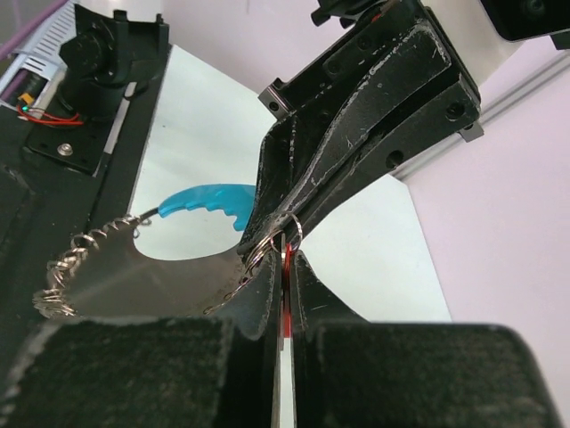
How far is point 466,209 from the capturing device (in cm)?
82.5

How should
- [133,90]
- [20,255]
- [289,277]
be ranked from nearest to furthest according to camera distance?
[289,277], [20,255], [133,90]

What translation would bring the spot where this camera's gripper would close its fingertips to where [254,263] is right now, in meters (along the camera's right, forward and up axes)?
(-0.014, -0.002, -0.003)

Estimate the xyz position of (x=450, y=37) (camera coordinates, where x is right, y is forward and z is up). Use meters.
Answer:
(0.069, 0.148, 0.076)

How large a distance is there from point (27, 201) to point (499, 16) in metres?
0.403

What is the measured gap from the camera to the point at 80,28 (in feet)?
1.118

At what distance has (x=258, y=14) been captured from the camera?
25.16 inches

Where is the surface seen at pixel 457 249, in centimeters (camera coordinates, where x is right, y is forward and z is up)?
(39.3, 81.0, -7.7)

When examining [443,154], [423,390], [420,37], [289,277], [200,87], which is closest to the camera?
[423,390]

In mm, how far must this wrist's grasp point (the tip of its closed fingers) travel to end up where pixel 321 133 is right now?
62

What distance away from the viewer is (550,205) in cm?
68.3

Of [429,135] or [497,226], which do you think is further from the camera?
[497,226]

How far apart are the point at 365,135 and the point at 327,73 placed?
0.042 meters

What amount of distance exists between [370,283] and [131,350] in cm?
63.0

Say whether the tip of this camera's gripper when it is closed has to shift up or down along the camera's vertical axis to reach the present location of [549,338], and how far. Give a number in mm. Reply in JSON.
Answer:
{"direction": "down", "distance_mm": 202}

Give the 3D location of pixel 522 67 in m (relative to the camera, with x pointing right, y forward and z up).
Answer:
(0.516, 0.762, 0.329)

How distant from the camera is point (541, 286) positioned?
652mm

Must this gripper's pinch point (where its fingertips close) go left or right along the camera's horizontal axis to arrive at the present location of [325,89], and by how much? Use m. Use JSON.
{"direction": "right", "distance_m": 0.019}

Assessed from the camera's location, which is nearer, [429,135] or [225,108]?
[429,135]

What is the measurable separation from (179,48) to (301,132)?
1.865ft

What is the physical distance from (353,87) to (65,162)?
13.91 inches

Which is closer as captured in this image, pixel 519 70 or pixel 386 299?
pixel 386 299

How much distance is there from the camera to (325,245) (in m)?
0.604

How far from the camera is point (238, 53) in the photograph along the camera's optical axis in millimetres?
694

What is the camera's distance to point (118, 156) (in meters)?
0.436

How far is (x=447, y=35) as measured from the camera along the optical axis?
0.147 meters

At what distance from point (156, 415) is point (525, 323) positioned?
797 mm
